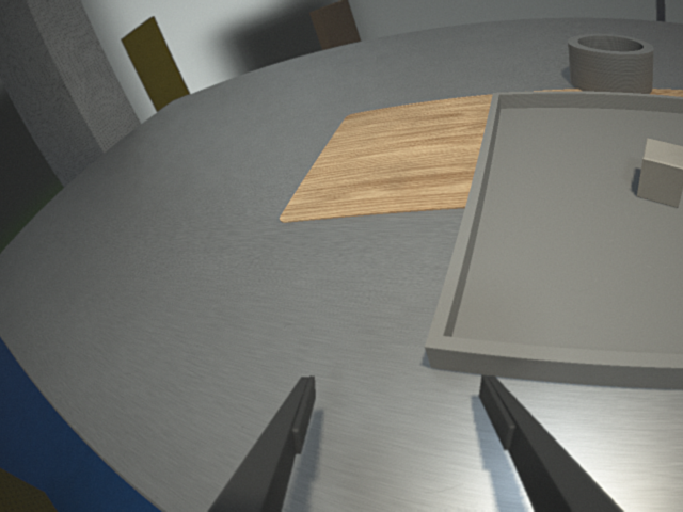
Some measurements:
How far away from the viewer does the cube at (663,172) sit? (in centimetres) From the lens, the cube at (663,172) is about 15.9 centimeters away.
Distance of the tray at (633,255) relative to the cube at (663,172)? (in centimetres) The distance of the cube at (663,172) from the tray at (633,255) is about 6.0 centimeters.
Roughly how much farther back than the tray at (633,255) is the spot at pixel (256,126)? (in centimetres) Relative to the tray at (633,255), the spot at pixel (256,126) is further back by 37.5 centimeters.
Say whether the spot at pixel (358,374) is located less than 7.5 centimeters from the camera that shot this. No.
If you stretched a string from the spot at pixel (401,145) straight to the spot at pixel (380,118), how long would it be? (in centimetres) The direct distance between the spot at pixel (401,145) and the spot at pixel (380,118) works out to 8.2 centimeters.
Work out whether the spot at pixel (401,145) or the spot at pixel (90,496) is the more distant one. Of the spot at pixel (401,145) and the spot at pixel (90,496), the one sitting further away is the spot at pixel (90,496).
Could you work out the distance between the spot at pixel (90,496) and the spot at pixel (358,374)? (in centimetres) The actual distance between the spot at pixel (90,496) and the spot at pixel (358,374) is close to 156.2 centimeters.
